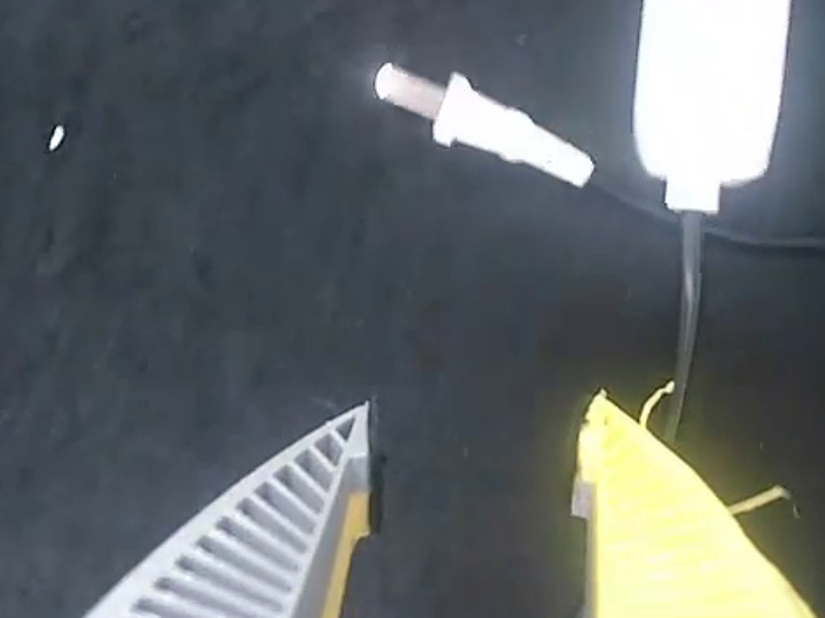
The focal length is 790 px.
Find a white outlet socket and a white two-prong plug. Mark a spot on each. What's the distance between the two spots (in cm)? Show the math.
White outlet socket: pixel (715, 63), depth: about 18.4 cm
White two-prong plug: pixel (482, 119), depth: about 20.0 cm
Offset in the image plane: about 5.4 cm
Depth offset = 20.0 - 18.4 = 1.6 cm
Distance = sqrt(offset in the image plane^2 + depth offset^2) = sqrt(5.4^2 + 1.6^2) = 5.6 cm
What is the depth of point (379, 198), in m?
0.202
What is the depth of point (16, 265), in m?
0.201
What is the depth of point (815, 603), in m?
0.193
